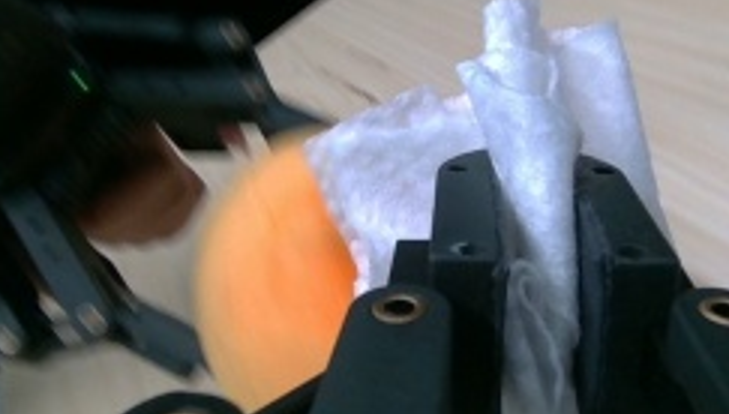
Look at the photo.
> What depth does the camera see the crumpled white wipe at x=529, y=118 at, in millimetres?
93 mm.
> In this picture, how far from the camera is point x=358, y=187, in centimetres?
12 cm.
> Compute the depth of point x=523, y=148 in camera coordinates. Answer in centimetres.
9 cm.
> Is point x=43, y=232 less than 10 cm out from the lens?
No.
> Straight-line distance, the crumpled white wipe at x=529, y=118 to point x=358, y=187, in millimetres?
35 mm.
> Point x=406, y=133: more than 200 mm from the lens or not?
No.
